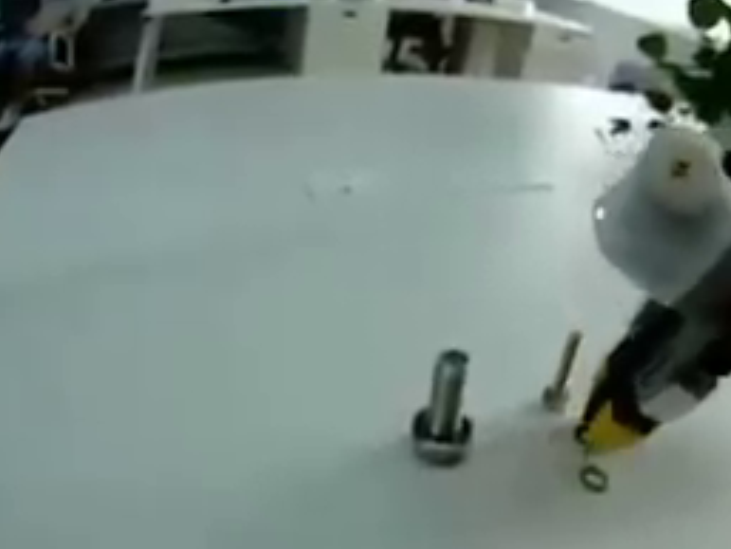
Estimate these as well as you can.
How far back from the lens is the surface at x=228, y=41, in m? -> 4.78
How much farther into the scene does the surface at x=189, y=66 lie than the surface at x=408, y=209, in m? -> 4.03
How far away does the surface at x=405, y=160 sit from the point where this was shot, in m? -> 0.76
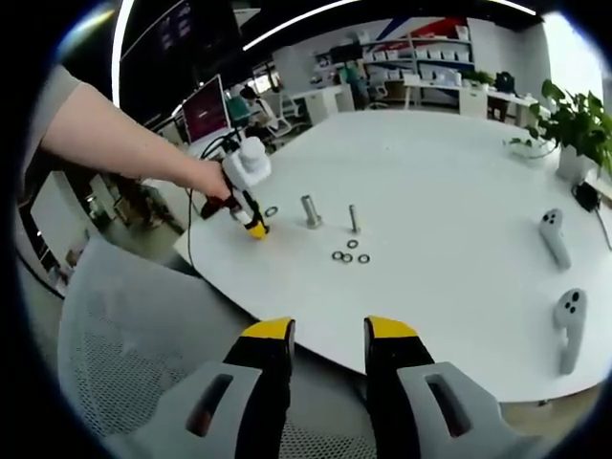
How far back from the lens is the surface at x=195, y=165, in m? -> 0.26
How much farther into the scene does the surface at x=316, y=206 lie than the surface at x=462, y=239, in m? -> 0.17
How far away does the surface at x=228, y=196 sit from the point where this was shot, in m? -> 0.31
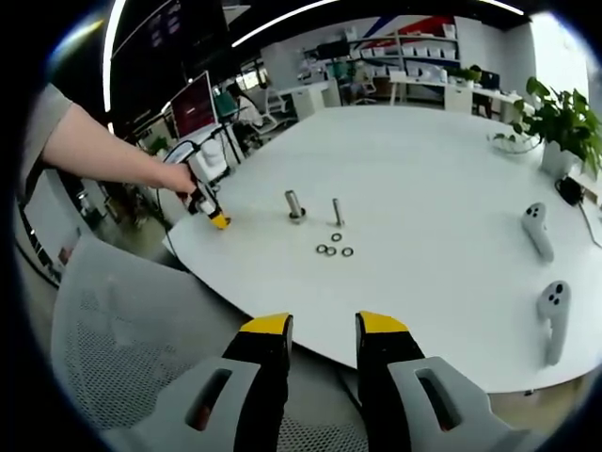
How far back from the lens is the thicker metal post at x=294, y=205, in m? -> 0.38
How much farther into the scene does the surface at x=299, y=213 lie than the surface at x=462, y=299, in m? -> 0.18
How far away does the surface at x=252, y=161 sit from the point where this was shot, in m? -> 0.72
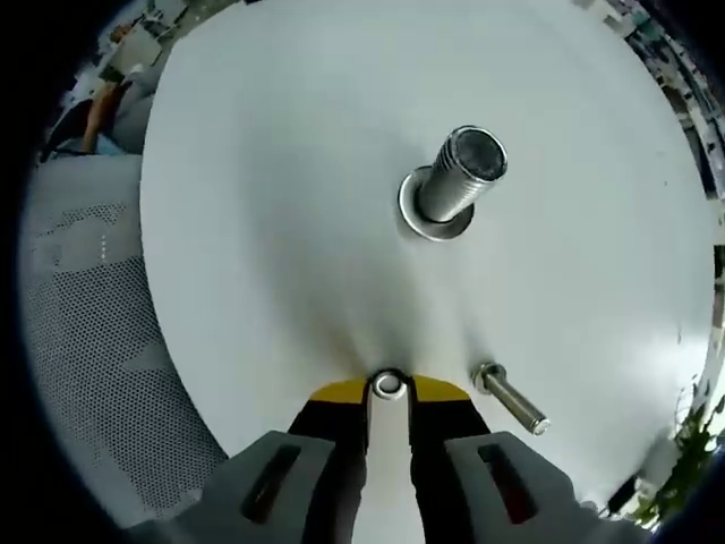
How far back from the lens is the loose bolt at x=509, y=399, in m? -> 0.09
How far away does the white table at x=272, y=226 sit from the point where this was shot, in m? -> 0.12
